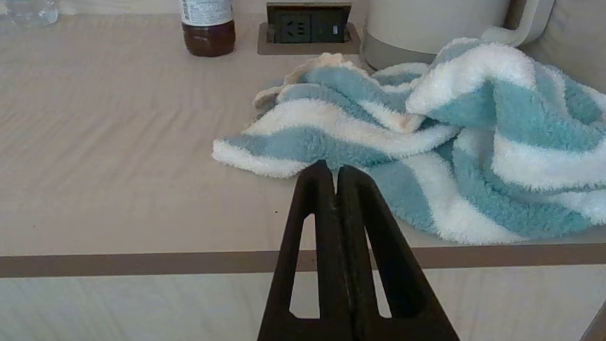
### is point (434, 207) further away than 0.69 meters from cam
no

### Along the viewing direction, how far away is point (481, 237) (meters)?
about 0.289 meters

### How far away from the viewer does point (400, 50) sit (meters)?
about 0.465 meters

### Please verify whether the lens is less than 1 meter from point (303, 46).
yes

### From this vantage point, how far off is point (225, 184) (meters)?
about 0.353 meters

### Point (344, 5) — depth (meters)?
about 0.626 meters

